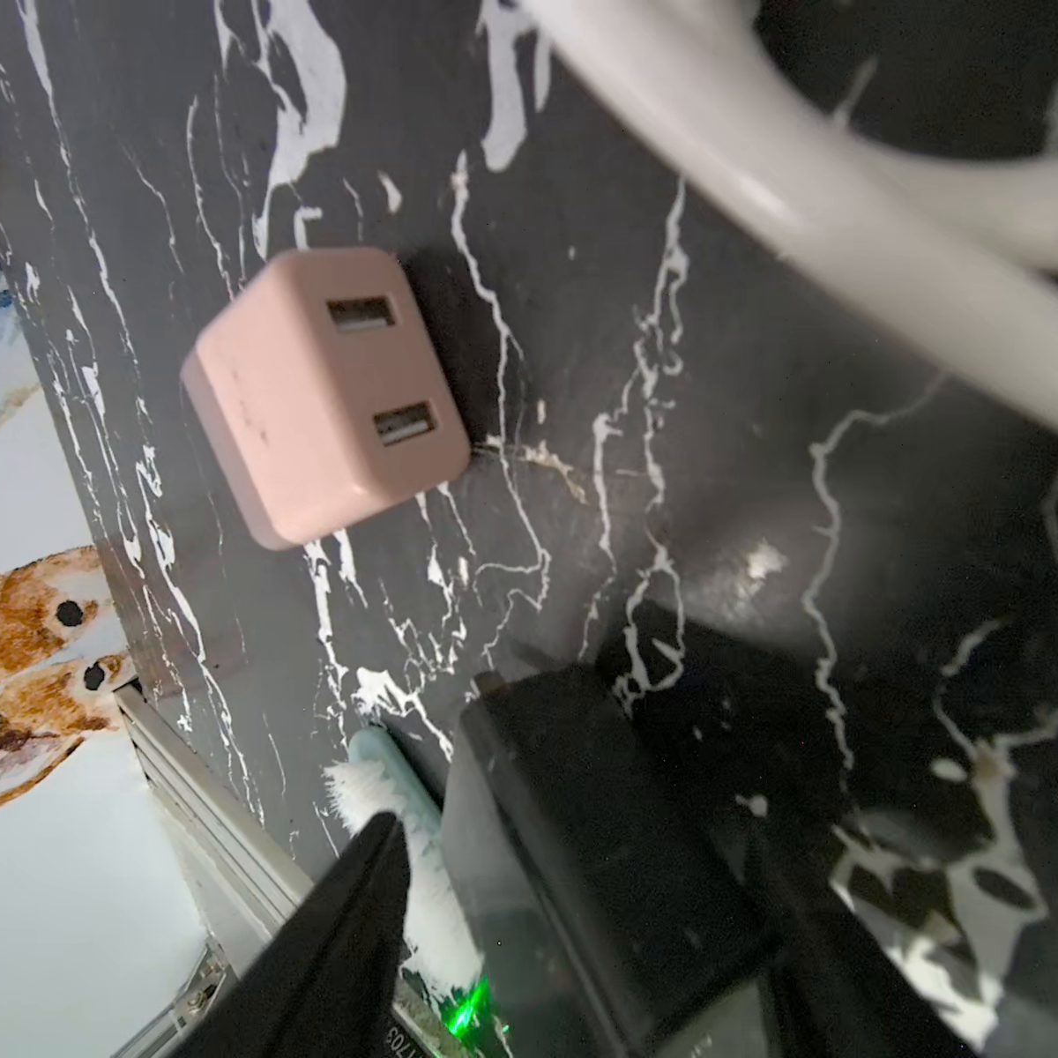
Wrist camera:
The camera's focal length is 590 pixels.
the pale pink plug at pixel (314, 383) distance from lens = 9.2 cm.
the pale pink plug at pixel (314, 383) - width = 4.7 cm.
